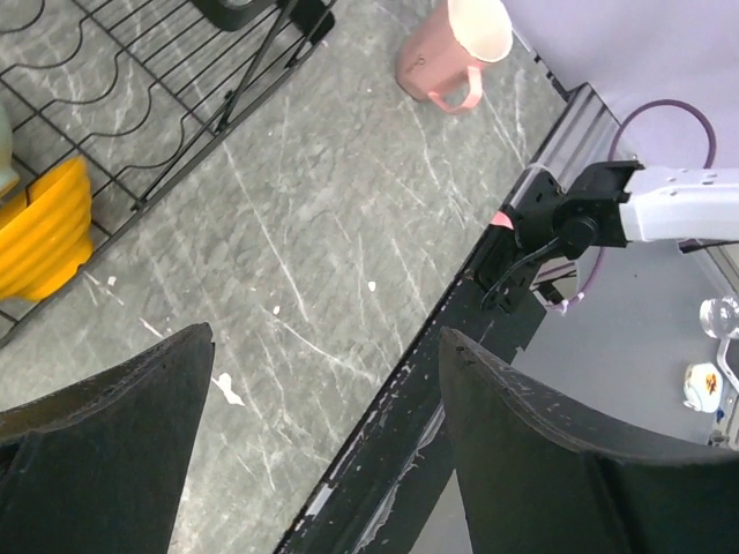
What is the Euclidean distance between the point at (120, 151) and the point at (495, 118) in inches?
17.8 inches
What is the depth separation between the point at (296, 75) and the point at (441, 122), the farther of the two in inches?
3.6 inches
What's the distance to the point at (120, 151) from the camera position in inches?
16.0 inches
At what distance from the camera does the point at (253, 441) appear in inches?
17.0 inches
distance from camera to the point at (495, 118) in inches?
25.5 inches
Could you estimate how far the point at (361, 245) is from the camera in inches?
20.4 inches
how far away is the point at (361, 245) from the point at (253, 441)
In inches, please.
8.6 inches
